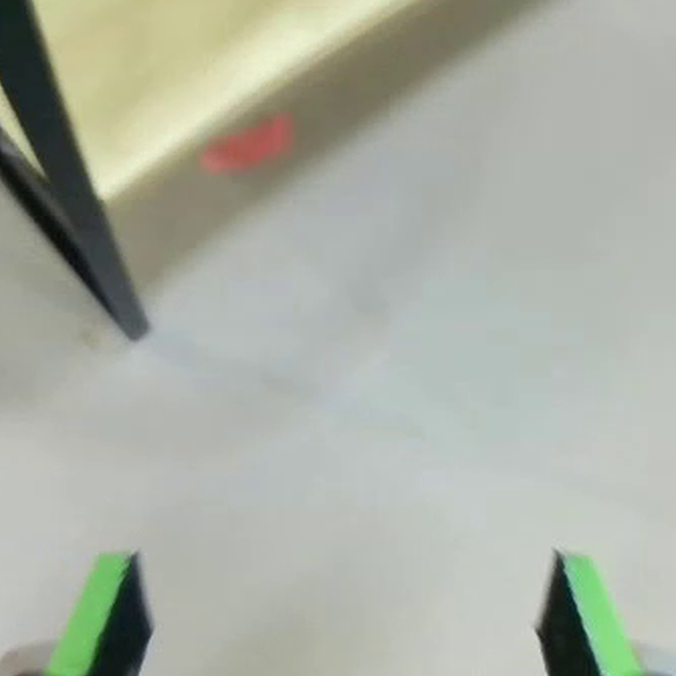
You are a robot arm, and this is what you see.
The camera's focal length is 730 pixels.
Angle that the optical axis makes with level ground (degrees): 75
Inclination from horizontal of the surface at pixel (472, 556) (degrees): 0
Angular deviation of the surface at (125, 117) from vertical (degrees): 89
